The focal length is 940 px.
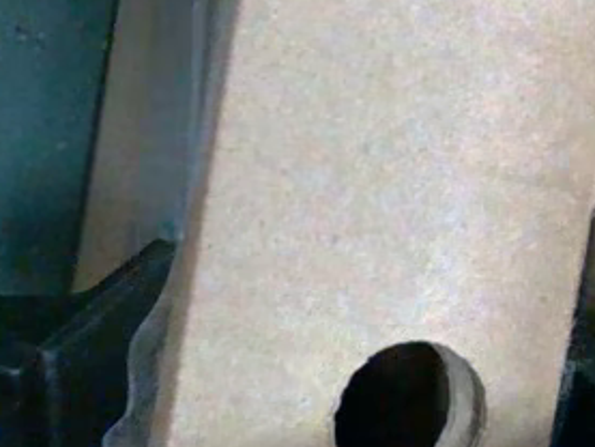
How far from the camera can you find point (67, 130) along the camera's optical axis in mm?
249

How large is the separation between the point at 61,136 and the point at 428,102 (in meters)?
0.15

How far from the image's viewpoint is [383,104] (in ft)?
0.37

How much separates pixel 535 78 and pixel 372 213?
27 mm

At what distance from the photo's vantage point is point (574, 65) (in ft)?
0.40

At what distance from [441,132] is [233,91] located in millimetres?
26

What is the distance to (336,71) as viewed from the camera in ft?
0.37

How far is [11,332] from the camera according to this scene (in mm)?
119

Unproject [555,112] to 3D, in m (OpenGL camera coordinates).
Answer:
(0.032, 0.014, -0.120)

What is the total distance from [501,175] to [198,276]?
4.0 cm

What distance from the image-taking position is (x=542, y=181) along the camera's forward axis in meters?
0.12

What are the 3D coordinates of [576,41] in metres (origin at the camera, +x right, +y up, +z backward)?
(0.035, 0.023, -0.120)

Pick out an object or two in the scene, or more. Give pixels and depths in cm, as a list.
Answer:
- box (392, 198): 11.5 cm

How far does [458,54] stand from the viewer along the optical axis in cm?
11.6

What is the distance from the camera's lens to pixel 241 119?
0.359ft
